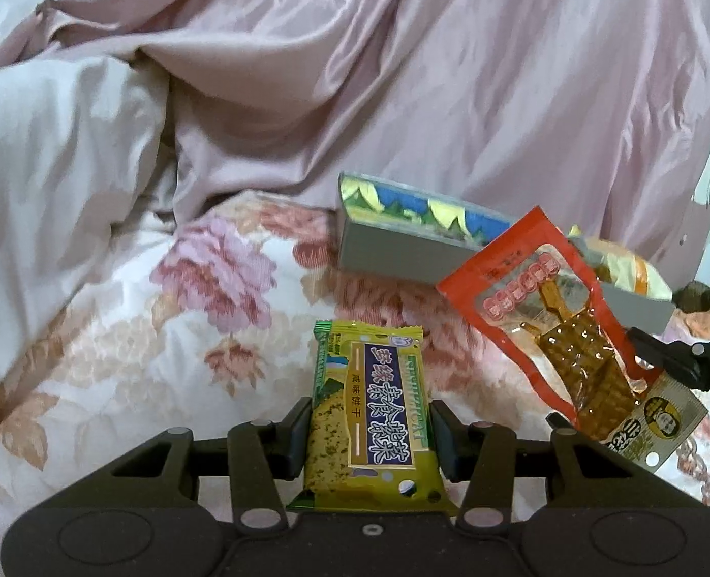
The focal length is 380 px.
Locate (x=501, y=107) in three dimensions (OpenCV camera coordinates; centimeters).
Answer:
(22.9, -29.4, 52.5)

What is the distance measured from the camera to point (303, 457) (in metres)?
0.107

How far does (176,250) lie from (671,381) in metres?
0.341

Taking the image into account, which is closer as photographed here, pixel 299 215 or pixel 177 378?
pixel 177 378

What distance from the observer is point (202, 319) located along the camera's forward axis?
254 mm

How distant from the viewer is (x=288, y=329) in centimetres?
28.4

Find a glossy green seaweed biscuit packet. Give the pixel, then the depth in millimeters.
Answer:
(369, 420), 122 millimeters

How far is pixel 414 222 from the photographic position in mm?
461

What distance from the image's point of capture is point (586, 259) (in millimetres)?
307

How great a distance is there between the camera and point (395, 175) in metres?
0.573

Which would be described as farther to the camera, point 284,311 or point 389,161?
point 389,161

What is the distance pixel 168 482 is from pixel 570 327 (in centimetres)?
19.5

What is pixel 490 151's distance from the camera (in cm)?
55.2

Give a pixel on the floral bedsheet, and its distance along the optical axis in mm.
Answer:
(115, 354), 222 mm

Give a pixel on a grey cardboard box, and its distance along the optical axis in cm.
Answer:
[399,242], 24.6 cm

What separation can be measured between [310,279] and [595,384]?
0.705 feet

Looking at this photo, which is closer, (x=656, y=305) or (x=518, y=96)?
(x=656, y=305)

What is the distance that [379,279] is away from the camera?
0.975ft

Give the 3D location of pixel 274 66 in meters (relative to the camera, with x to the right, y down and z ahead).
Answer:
(-0.081, -0.222, 0.326)

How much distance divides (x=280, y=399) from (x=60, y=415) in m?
0.140
